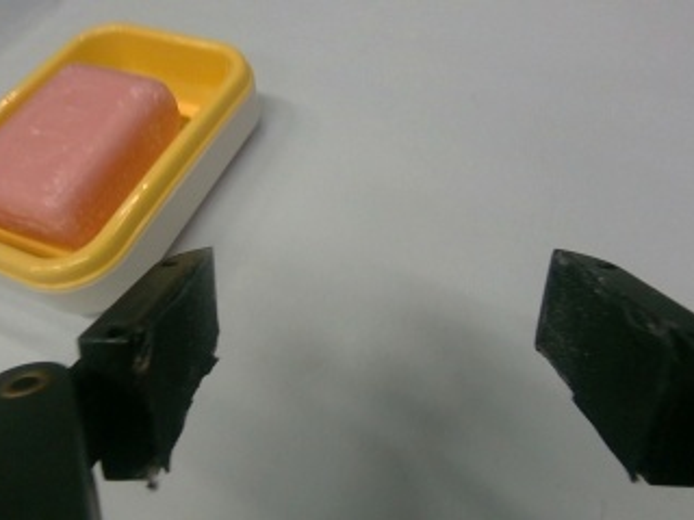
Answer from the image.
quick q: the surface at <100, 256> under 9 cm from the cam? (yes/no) no
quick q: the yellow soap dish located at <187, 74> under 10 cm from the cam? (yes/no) no
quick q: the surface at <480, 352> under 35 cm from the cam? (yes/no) yes
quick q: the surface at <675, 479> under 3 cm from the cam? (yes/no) no
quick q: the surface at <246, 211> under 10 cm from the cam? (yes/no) no
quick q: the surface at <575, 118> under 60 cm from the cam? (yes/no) yes
